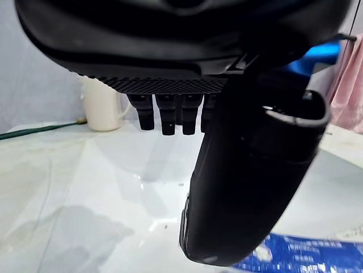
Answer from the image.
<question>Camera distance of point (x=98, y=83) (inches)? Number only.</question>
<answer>13.2</answer>
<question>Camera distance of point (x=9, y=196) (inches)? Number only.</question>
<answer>7.7</answer>
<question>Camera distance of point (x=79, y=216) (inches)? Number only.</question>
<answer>7.5</answer>
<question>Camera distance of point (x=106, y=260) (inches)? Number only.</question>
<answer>6.1</answer>
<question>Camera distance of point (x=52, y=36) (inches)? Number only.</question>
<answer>1.7</answer>
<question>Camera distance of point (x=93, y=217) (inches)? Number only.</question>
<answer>7.8</answer>
